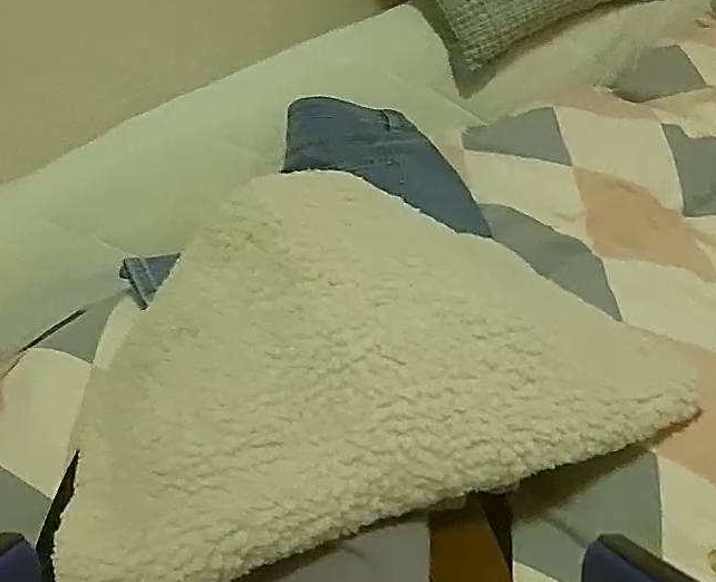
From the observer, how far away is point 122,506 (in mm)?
518

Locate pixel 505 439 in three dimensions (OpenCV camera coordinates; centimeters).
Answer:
(9.0, 8.9, 49.8)

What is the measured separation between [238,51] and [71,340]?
1.725 ft

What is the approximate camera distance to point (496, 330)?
1.754ft

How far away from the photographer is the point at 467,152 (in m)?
0.94

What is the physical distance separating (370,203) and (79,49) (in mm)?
584

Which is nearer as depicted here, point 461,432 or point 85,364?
point 461,432

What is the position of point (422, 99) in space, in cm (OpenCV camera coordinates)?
(8.1, -24.0, 102.9)

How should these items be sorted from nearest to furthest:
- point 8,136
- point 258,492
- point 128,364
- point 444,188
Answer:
point 258,492, point 128,364, point 444,188, point 8,136

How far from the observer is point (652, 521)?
53.4 centimetres

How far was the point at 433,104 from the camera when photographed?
3.388 ft

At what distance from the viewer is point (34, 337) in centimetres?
81.2

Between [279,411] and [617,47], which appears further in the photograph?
[617,47]

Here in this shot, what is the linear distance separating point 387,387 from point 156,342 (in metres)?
0.19

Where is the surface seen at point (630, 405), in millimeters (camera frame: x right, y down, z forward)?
(184, 75, 538)

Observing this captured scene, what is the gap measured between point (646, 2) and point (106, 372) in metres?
0.93

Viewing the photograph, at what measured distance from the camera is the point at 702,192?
82.8 centimetres

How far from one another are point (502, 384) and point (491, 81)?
0.64 m

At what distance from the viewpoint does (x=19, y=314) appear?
0.83m

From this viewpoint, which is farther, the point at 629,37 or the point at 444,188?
the point at 629,37

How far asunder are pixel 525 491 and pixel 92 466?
0.31 m

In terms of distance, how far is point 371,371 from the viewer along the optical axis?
1.663 feet

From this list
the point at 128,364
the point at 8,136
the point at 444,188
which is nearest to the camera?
the point at 128,364
